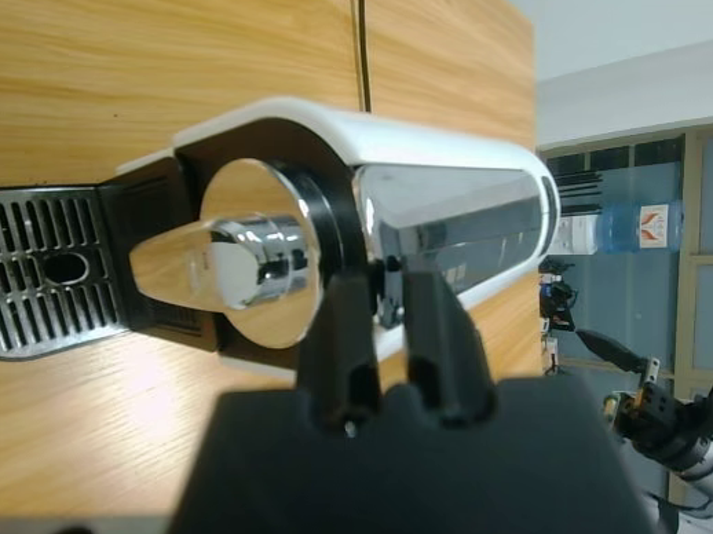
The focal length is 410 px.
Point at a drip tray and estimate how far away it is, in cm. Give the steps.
Location: (26, 292)
Endpoints: (6, 188), (40, 355)
Size in pixels = √((40 − 6)² + (355 − 188)²) = 170 px
True size ≈ 8.4 cm
Depth = focal length × true size / size in pixels = 410 × 8.4 / 170 = 20.3 cm
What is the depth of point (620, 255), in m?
2.607
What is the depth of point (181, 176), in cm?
17.1
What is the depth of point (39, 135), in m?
0.223
